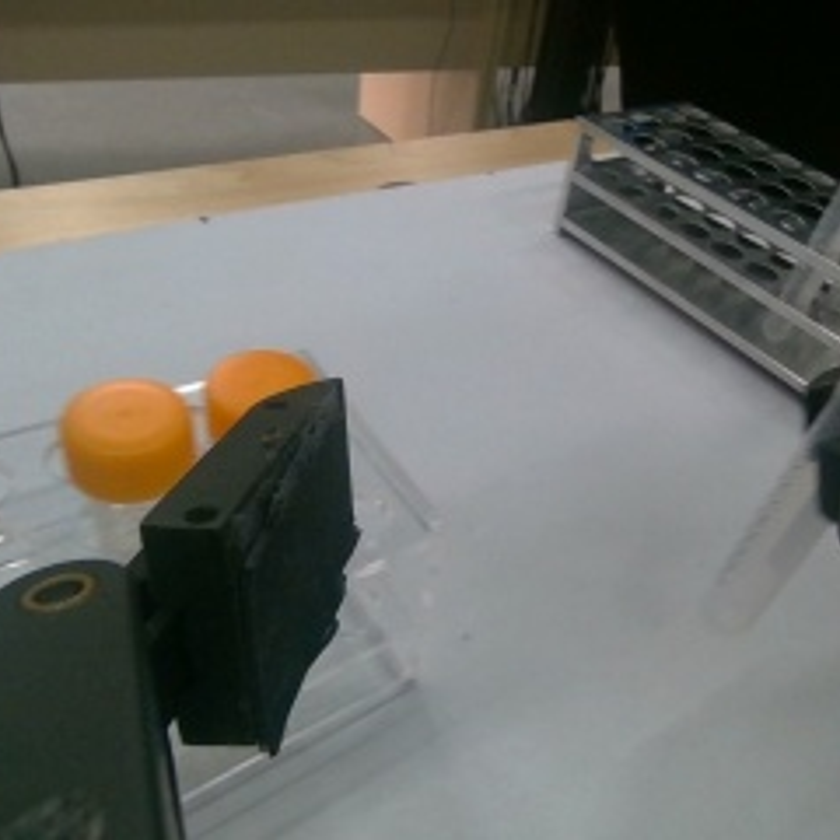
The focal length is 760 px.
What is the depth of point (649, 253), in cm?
43.6
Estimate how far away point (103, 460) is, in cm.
12.3
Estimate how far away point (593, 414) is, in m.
0.35
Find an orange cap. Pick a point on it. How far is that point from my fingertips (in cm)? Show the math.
Where the fingertips would meet: at (588, 433), depth ≈ 11.2 cm
Orange cap: at (127, 439), depth ≈ 12.4 cm
Ahead = object depth - fingertip depth = 12.4 - 11.2 = 1.2 cm
Right of the fingertips ≈ -7.4 cm
Down from the fingertips ≈ 0.1 cm
Total distance = sqrt(ahead^2 + right^2 + down^2) = sqrt(1.2^2 + (-7.4)^2 + 0.1^2) = 7.5 cm
